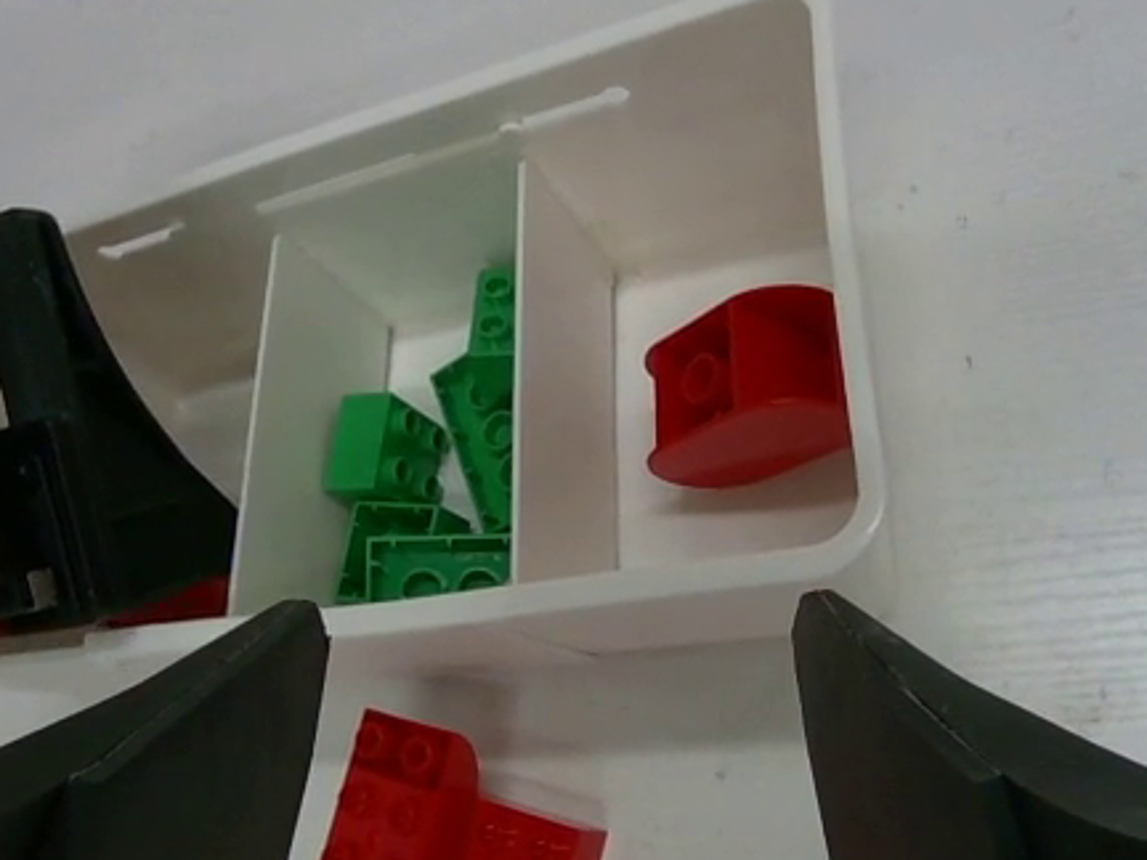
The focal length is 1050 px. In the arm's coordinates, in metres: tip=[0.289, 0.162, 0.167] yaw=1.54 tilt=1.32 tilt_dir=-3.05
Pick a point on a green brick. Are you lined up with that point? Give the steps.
Green brick: pixel (386, 447)
Going straight down, the gripper lands at: (821, 760)
Gap right in the image ≈ -0.113 m
Gap up in the image ≈ 0.095 m
Image right, in the arm's axes = (cos(yaw), sin(yaw)) = (cos(1.54), sin(1.54)) = (0.031, 1.000)
Image up, in the arm's axes = (-sin(yaw), cos(yaw)) = (-1.000, 0.031)
Move = gap right × image right + gap up × image up = -0.113 × (0.031, 1.000) + 0.095 × (-1.000, 0.031) = (-0.099, -0.110) m
Goal = tip + move = (0.289, 0.162) + (-0.099, -0.110) = (0.190, 0.052) m
Distance to move = √((-0.099)² + (-0.110)²) = 0.148 m
Lined up (within 0.02 m)? 0.148 ≥ 0.02, so no
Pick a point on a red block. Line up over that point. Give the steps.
Red block: pixel (752, 407)
Going straight down, the gripper lands at: (821, 760)
Gap right in the image ≈ 0.007 m (as if seen from straight overhead; perspective puts the point's pixel left of the landing spot)
Gap up in the image ≈ 0.072 m
Image right, in the arm's axes = (cos(yaw), sin(yaw)) = (cos(1.54), sin(1.54)) = (0.031, 1.000)
Image up, in the arm's axes = (-sin(yaw), cos(yaw)) = (-1.000, 0.031)
Move = gap right × image right + gap up × image up = 0.007 × (0.031, 1.000) + 0.072 × (-1.000, 0.031) = (-0.072, 0.009) m
Goal = tip + move = (0.289, 0.162) + (-0.072, 0.009) = (0.217, 0.171) m
Distance to move = √((-0.072)² + 0.009²) = 0.073 m
Already lined up (within 0.02 m)? 0.073 ≥ 0.02, so no
